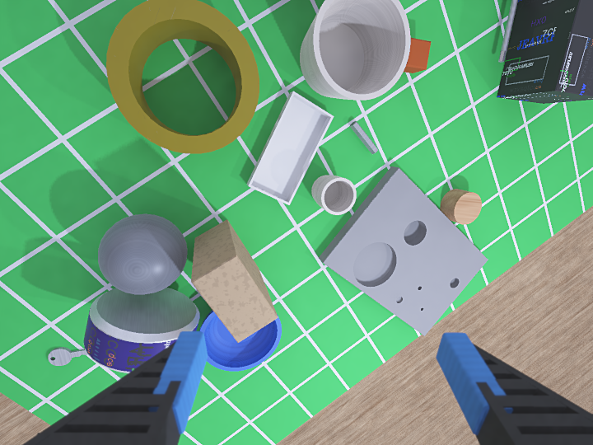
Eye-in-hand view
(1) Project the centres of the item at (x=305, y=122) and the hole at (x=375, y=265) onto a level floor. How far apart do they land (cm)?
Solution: about 16.1 cm
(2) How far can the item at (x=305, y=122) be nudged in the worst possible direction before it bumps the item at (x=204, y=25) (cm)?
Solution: about 2.6 cm
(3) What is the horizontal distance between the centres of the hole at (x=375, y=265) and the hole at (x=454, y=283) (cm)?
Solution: about 12.2 cm
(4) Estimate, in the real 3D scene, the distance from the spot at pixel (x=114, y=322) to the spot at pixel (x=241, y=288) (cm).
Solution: about 9.9 cm
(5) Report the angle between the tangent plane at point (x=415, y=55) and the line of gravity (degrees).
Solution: about 90 degrees
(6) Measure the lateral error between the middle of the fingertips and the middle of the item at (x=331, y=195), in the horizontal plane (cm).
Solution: about 8.4 cm
